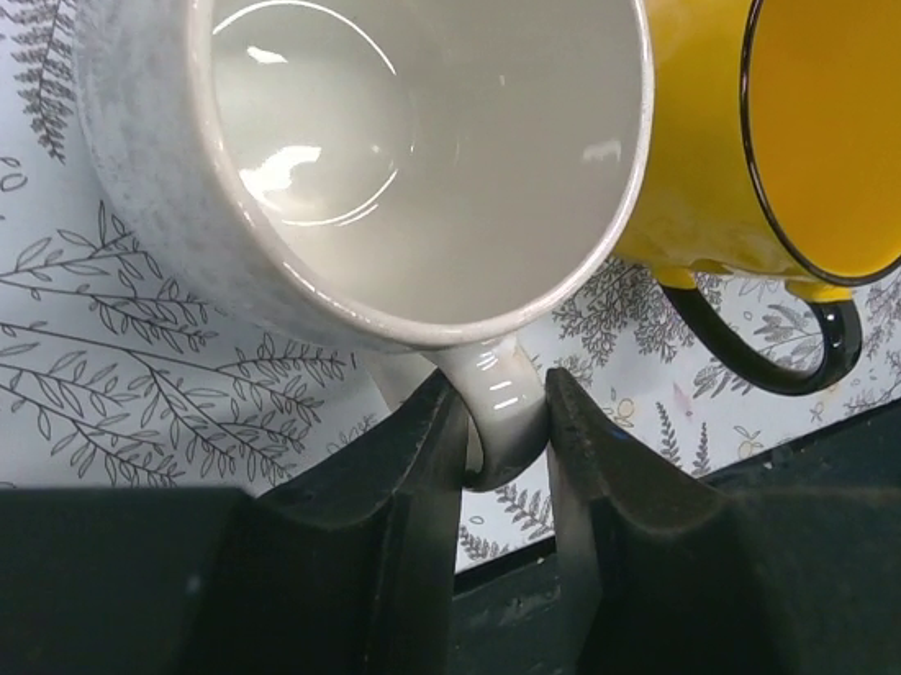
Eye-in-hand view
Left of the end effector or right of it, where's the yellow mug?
right
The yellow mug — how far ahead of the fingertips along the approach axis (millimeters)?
98 millimeters
